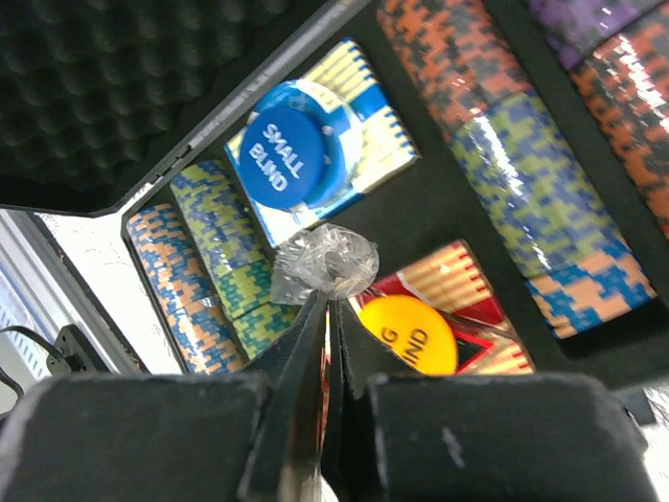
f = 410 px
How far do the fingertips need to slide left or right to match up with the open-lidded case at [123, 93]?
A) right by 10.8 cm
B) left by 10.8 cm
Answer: B
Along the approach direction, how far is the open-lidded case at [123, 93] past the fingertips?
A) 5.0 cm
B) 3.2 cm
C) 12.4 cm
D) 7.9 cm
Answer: C
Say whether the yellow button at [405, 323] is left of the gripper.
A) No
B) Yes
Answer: A
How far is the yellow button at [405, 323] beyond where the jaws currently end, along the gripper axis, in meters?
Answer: 0.006 m.
